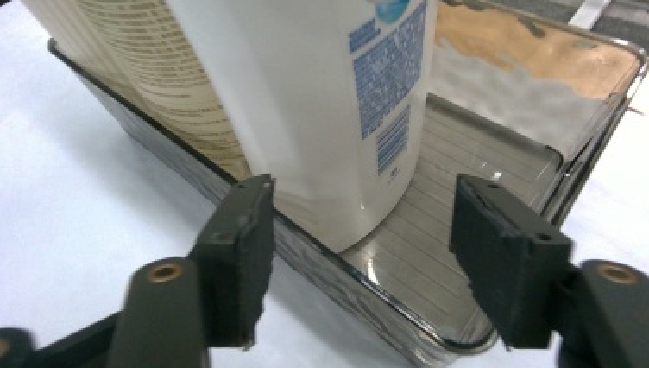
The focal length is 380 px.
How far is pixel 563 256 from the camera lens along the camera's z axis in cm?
6.9

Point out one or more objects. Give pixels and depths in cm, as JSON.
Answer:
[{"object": "smoky plastic tray", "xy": [518, 85], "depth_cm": 20.7}]

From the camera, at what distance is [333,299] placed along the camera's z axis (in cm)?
18.8

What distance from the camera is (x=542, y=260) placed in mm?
69

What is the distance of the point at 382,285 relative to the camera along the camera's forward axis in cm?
19.3

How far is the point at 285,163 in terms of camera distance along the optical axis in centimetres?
13.3

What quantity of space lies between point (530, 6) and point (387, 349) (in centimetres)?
145.4

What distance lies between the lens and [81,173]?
0.843 feet

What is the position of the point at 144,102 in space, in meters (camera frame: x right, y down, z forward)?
(-0.080, -0.036, 0.168)

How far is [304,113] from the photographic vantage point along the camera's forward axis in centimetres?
11.6

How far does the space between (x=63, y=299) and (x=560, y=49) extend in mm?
292

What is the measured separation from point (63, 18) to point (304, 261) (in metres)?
0.157

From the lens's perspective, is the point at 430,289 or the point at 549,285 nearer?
the point at 549,285

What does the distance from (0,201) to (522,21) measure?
335 millimetres

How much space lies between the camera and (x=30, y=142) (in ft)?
0.916

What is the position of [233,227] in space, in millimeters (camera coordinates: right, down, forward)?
(-18, 9, 75)

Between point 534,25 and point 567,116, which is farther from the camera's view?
point 567,116
